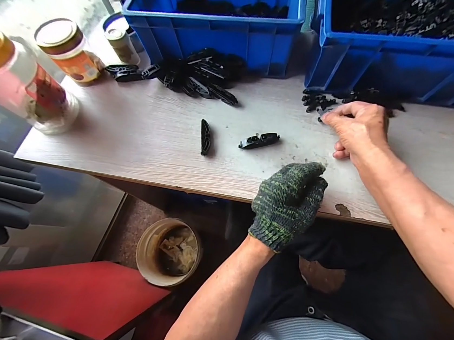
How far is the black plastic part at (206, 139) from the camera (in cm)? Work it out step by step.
Endpoints: (204, 119), (204, 156)
Real span ≈ 7.4 cm
Span in pixels = 156 − 119 = 37 px
Focal length ≈ 200 px
Distance from the camera = focal length × real span / span in pixels = 200 × 7.4 / 37 = 40.0 cm
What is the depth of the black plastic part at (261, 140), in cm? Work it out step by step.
Endpoints: (238, 145), (279, 136)
Real span ≈ 8.5 cm
Span in pixels = √((279 − 238)² + (145 − 136)²) = 42 px
Distance from the camera = focal length × real span / span in pixels = 200 × 8.5 / 42 = 40.5 cm
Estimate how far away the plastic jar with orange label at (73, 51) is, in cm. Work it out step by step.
Endpoints: (43, 22), (98, 77)
Real span ≈ 17.3 cm
Span in pixels = √((98 − 43)² + (77 − 22)²) = 78 px
Distance from the camera = focal length × real span / span in pixels = 200 × 17.3 / 78 = 44.4 cm
